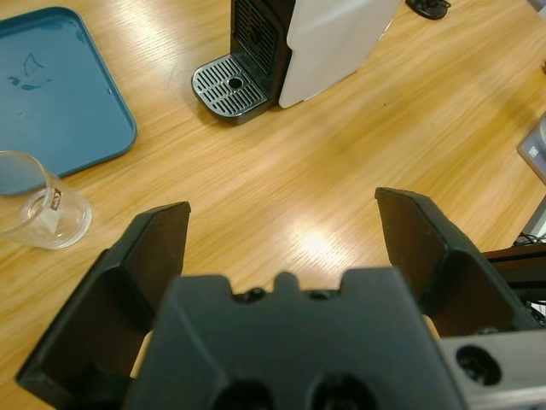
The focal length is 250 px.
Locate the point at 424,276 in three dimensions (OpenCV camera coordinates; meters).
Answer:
(0.048, 0.018, 0.084)

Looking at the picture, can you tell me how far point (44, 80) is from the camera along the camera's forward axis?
0.299 m

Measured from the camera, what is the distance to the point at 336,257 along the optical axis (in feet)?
1.079

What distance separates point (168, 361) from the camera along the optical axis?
0.143 ft

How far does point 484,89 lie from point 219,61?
0.506 metres

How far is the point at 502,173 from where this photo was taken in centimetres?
43.7

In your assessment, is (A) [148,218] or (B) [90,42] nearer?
(A) [148,218]

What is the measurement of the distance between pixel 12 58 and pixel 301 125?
1.238 ft

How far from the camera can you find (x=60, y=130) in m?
0.289

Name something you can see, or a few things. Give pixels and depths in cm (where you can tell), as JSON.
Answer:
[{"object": "machine", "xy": [328, 33], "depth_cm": 27.5}, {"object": "black stand", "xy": [430, 8]}, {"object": "tumbler", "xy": [38, 214], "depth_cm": 19.0}]

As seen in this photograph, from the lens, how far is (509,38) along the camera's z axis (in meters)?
0.565

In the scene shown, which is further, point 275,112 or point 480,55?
point 480,55

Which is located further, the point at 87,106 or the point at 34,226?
the point at 87,106

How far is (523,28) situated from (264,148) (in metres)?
0.787

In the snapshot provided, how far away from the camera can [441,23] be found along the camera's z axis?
20.13 inches

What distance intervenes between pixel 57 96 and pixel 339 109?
1.224 feet

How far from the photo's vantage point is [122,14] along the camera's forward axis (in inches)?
13.72

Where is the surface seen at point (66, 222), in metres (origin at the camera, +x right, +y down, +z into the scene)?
(-0.195, 0.001, 0.231)
